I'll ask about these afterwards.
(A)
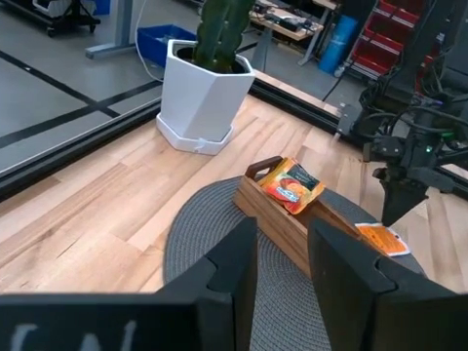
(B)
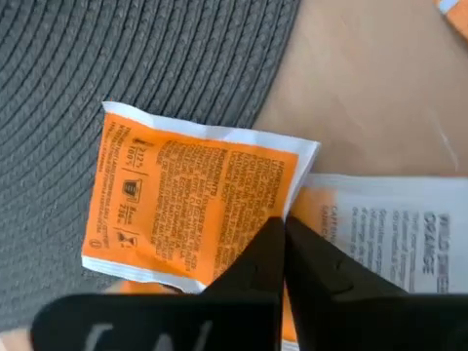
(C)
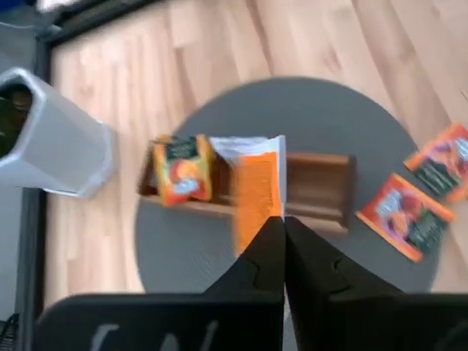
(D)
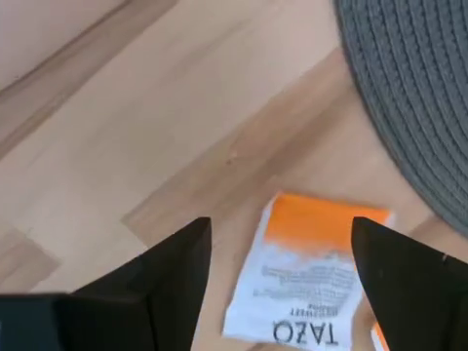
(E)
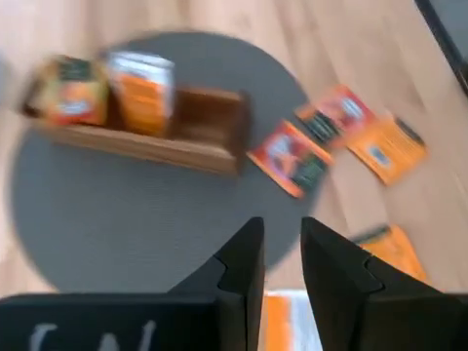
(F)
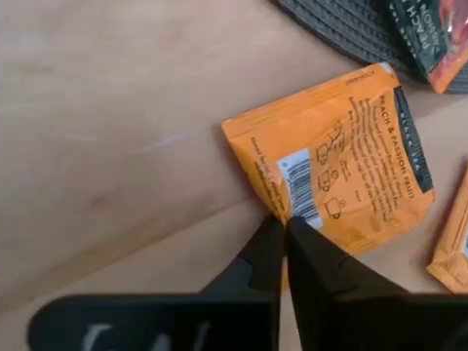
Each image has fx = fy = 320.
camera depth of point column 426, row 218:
4.9 in
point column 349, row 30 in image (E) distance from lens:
17.0 in
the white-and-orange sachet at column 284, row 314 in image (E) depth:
11.8 in
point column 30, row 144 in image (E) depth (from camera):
16.1 in
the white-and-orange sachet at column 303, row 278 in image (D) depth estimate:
5.6 in
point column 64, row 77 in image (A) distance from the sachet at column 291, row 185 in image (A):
90.2 in
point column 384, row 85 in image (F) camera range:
4.1 in
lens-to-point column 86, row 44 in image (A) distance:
107.4 in
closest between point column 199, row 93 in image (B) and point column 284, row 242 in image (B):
Point column 284, row 242 in image (B)
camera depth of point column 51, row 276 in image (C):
18.3 in
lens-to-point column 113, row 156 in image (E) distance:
15.3 in
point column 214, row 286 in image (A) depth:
2.4 in
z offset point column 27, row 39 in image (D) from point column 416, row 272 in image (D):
1.4 in
